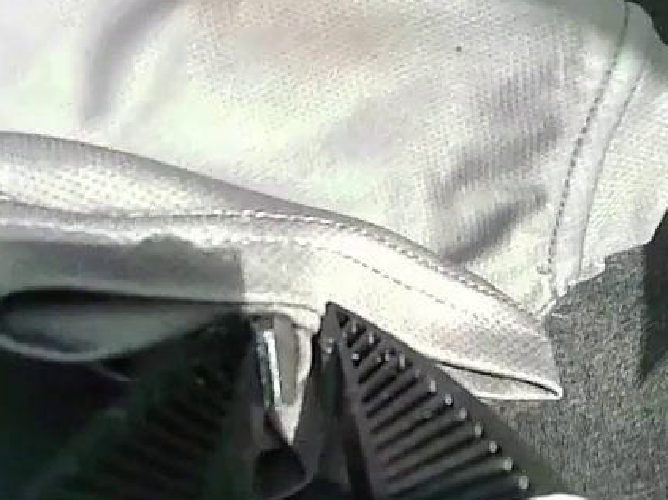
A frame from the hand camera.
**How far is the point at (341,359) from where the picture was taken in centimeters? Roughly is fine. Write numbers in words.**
eleven centimetres

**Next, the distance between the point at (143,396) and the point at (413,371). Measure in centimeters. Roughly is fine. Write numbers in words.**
four centimetres

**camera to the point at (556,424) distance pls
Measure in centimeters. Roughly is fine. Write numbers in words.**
nineteen centimetres

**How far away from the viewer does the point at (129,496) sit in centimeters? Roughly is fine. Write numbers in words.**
eight centimetres

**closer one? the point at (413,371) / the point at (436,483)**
the point at (436,483)

